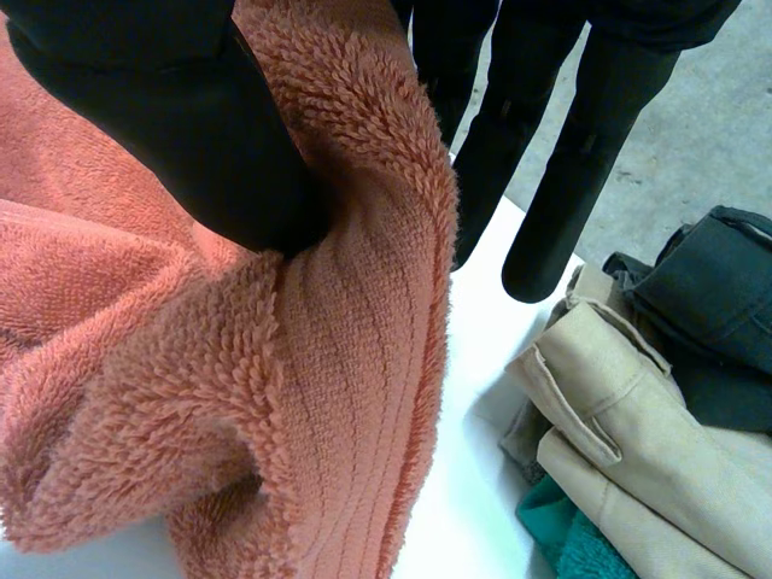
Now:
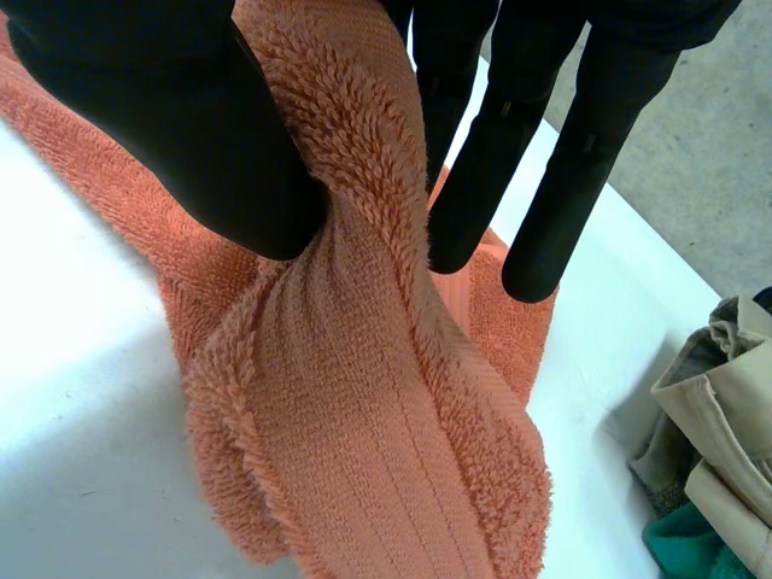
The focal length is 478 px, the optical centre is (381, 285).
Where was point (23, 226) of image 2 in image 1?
out of view
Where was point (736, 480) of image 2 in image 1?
[573, 440]
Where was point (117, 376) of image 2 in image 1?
out of view
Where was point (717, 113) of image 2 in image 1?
[560, 102]
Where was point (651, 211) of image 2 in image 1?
[523, 198]
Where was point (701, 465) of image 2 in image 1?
[551, 432]
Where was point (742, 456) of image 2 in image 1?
[573, 416]
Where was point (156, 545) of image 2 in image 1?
out of view
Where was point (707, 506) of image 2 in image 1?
[556, 470]
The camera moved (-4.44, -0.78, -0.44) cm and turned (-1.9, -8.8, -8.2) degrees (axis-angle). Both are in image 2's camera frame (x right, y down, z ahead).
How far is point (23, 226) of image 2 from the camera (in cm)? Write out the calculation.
In image 1: out of view, so can't triangulate
Depth by eye ≈ 15.9 cm
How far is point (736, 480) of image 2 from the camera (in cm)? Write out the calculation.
In image 1: (573, 440)
Lens distortion: small
Without the rotation = (573, 440) rotated by (1.9, 8.8, 8.2) degrees = (636, 466)
Disparity in x = 636 - 736 = -100 px
Pixels from centre = 636 - 381 = 255 px
Depth = (focal length · move right - pixels from centre · move ahead) / disparity = (478 · (-4.44) - 255 · (-0.44)) / (-100) = (-2122.32 - (-112.2)) / (-100) = -2010.12 / (-100) = 20.1 cm
